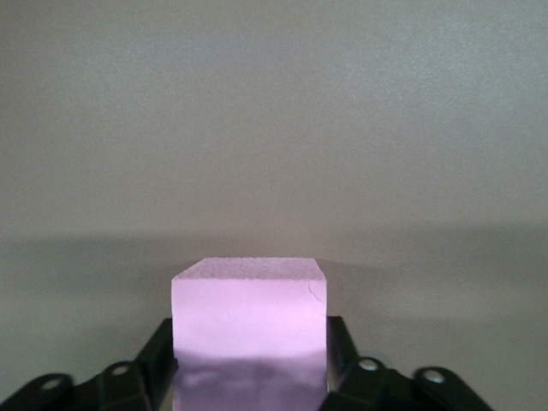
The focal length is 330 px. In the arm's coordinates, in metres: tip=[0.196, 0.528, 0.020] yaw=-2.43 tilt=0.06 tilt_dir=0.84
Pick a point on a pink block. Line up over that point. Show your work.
Pink block: pixel (250, 314)
Going straight down, the gripper lands at: (254, 327)
Offset right in the image ~ 0.003 m
Offset up in the image ~ 0.024 m
Image right, in the arm's axes = (cos(yaw), sin(yaw)) = (cos(-2.43), sin(-2.43)) = (-0.757, -0.653)
Image up, in the arm's axes = (-sin(yaw), cos(yaw)) = (0.653, -0.757)
Move = offset right * image right + offset up * image up = 0.003 * (-0.757, -0.653) + 0.024 * (0.653, -0.757) = (0.013, -0.020) m
Target = tip + move = (0.196, 0.528) + (0.013, -0.020) = (0.209, 0.508) m
Length of the move = sqrt(0.013**2 + (-0.020)**2) = 0.024 m
Lined up to begin with (within 0.02 m)? 0.024 >= 0.02, so no
